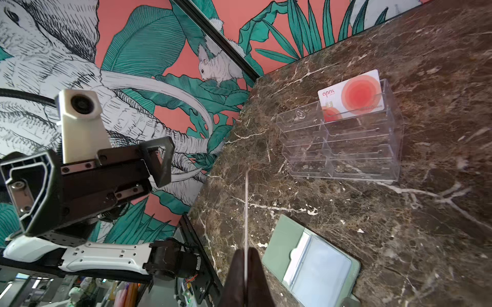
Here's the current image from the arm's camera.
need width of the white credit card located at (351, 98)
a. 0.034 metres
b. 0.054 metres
b
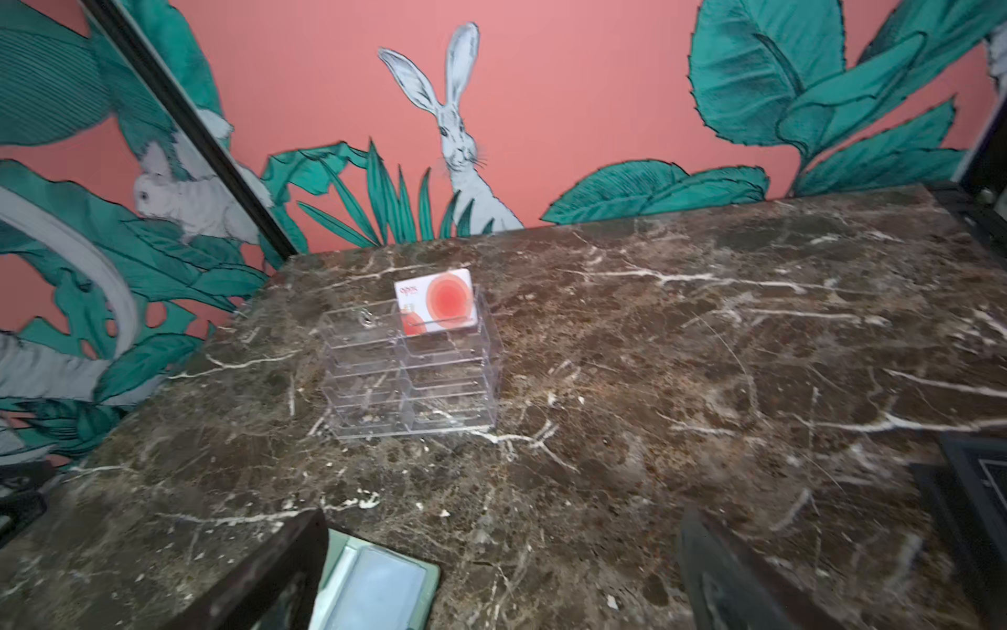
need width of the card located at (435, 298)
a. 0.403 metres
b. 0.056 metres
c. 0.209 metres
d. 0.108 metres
b
